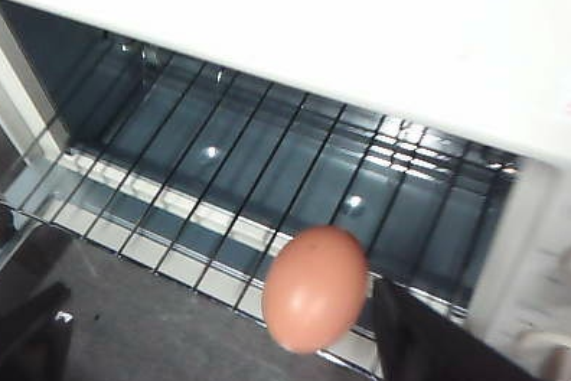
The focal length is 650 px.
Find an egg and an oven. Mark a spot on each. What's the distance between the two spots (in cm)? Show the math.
Egg: pixel (313, 299), depth: about 25.4 cm
Oven: pixel (242, 25), depth: about 24.2 cm
Gap in the image plane: about 10.9 cm
Depth gap = 25.4 - 24.2 = 1.2 cm
Straight-line distance = sqrt(gap in the image plane^2 + depth gap^2) = sqrt(10.9^2 + 1.2^2) = 11.0 cm
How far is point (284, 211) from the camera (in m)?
0.41
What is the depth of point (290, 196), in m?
0.42
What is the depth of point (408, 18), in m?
0.23
